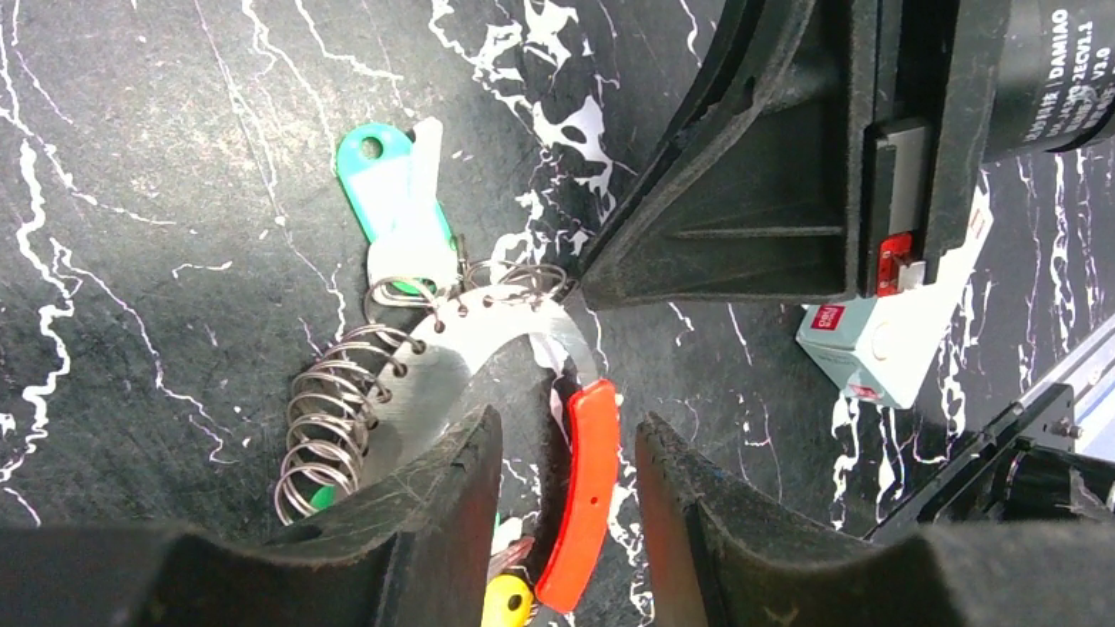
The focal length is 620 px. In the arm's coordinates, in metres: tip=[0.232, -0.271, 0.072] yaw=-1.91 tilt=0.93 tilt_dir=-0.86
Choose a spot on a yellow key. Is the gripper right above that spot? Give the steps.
Yellow key: pixel (509, 594)
Going straight down, the gripper lands at: (472, 389)
Offset right in the picture ≈ 0.013 m
Offset up in the picture ≈ -0.072 m
Picture right, in the arm's axes = (cos(yaw), sin(yaw)) = (cos(-1.91), sin(-1.91)) = (-0.333, -0.943)
Picture up, in the arm's axes = (-sin(yaw), cos(yaw)) = (0.943, -0.333)
Move = offset right × picture right + offset up × picture up = 0.013 × (-0.333, -0.943) + (-0.072) × (0.943, -0.333) = (-0.072, 0.012) m
New position = tip + move = (0.232, -0.271) + (-0.072, 0.012) = (0.160, -0.259) m
Length of the move = √((-0.072)² + 0.012²) = 0.073 m
Lined up (within 0.02 m)? 0.073 ≥ 0.02, so no
